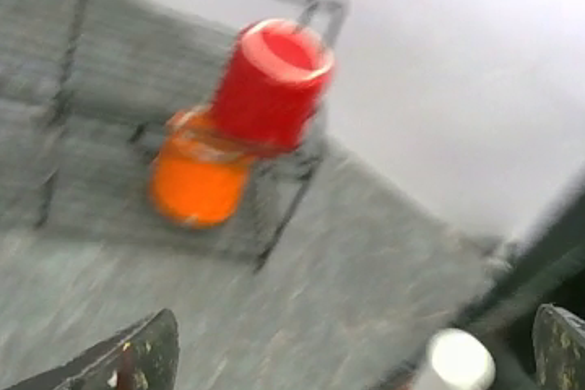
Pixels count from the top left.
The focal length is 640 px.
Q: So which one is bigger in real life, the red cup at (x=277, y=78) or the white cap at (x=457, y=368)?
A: the red cup
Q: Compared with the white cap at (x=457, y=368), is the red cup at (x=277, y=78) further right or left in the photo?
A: left
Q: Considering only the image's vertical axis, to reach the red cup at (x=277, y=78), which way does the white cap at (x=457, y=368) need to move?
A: up
